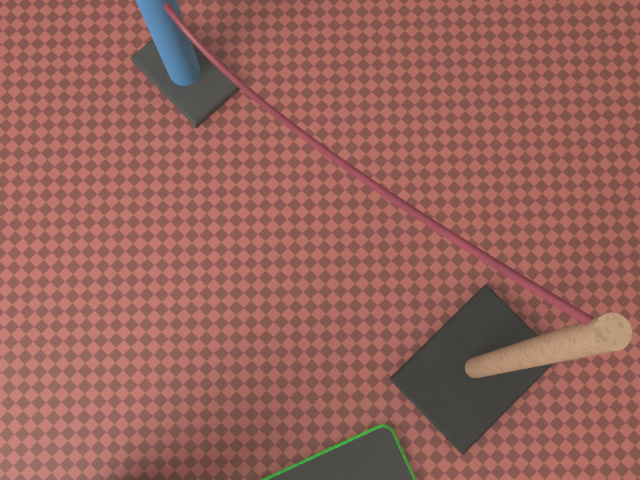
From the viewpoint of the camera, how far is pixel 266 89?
32.47 inches

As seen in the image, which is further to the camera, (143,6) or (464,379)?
(464,379)

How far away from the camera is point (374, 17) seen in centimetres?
83.8

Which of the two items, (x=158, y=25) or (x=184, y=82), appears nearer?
(x=158, y=25)

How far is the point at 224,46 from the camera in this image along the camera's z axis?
2.730 feet

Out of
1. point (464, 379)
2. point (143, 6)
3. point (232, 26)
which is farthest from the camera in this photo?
point (232, 26)

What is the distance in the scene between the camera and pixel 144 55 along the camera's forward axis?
2.673ft

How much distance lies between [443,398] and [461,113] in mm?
254

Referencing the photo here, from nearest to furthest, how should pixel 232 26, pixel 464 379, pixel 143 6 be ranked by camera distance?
1. pixel 143 6
2. pixel 464 379
3. pixel 232 26

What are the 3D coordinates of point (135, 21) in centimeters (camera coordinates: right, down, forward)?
(-16.9, -20.0, 83.6)

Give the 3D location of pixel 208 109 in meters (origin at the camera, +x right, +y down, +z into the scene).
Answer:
(-0.098, -0.115, 0.806)

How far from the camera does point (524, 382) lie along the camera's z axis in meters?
0.76

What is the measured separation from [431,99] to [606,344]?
0.45 m

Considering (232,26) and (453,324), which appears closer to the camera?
(453,324)

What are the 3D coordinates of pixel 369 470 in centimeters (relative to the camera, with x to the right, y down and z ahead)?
(4.1, 19.1, 75.6)

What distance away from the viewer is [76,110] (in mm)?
821

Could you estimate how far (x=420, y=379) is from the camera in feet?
2.50

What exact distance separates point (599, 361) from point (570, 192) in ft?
0.49

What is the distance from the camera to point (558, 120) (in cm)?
82.0

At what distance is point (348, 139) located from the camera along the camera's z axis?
2.679 ft

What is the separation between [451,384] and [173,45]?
35.7cm

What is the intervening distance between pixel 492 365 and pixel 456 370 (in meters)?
0.12

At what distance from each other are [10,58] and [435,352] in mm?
462
